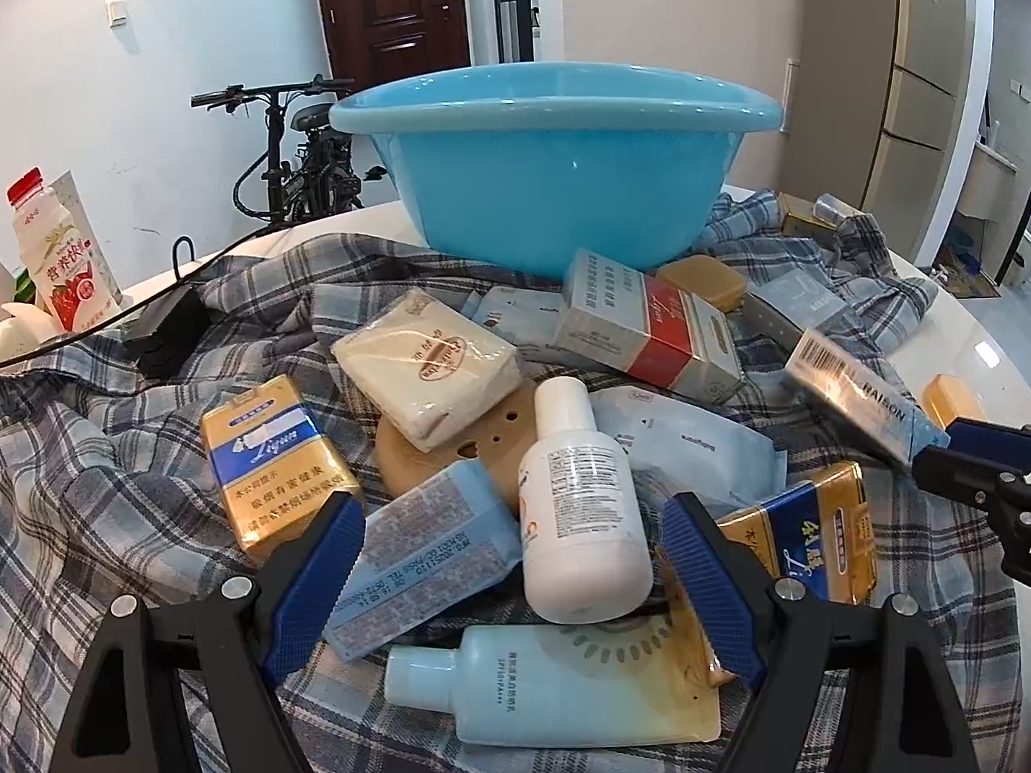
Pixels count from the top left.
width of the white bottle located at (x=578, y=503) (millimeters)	37
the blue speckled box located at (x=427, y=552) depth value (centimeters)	13.3
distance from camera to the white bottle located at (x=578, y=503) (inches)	4.9
